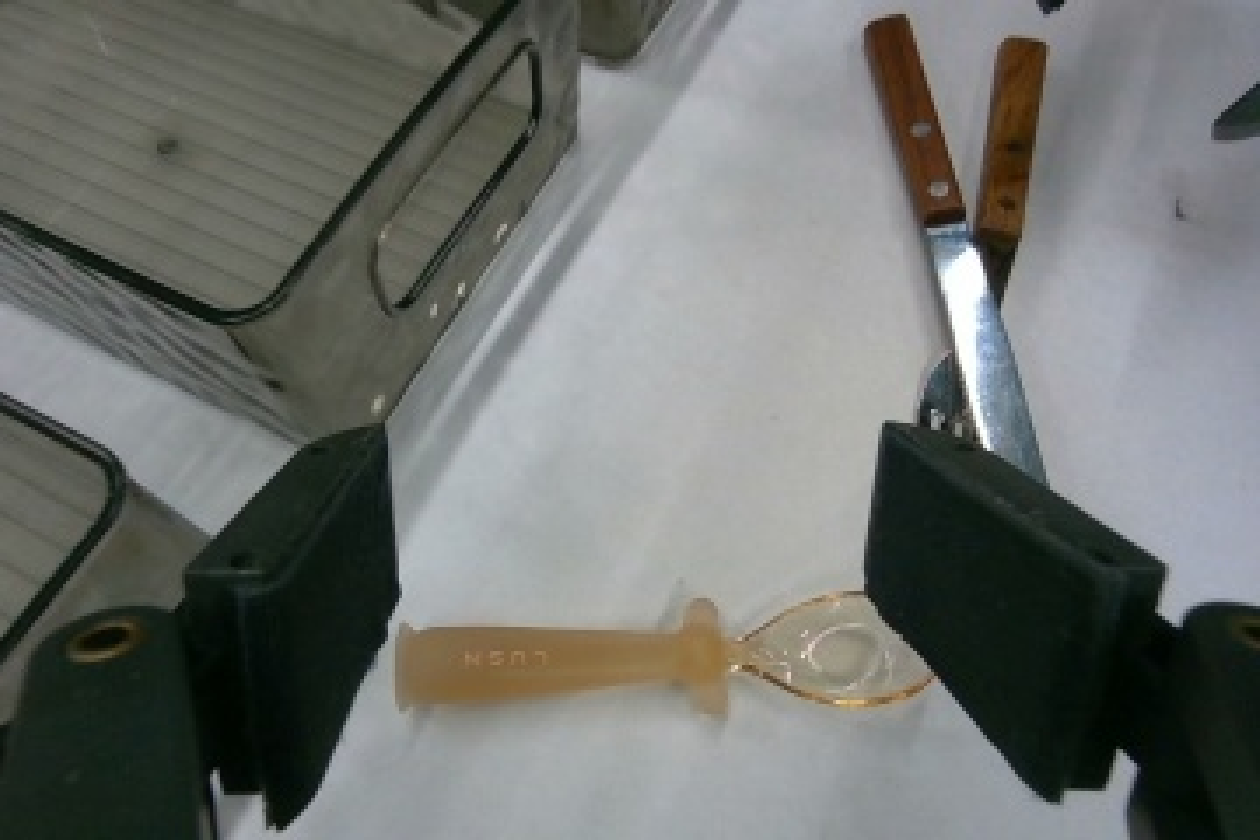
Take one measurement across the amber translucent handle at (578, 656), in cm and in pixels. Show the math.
True span ~ 7.8 cm
Endpoints: (397, 656), (722, 656)
Span in pixels = 722 - 397 = 325 px
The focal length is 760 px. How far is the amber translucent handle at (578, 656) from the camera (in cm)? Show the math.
Depth = focal length * true span / span in pixels = 760 * 7.8 / 325 = 18.2 cm
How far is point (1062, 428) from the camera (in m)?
0.218
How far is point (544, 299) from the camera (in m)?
0.241
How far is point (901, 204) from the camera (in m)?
0.256
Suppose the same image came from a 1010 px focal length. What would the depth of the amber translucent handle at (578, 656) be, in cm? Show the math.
Depth = focal length * true span / span in pixels = 1010 * 7.8 / 325 = 24.2 cm
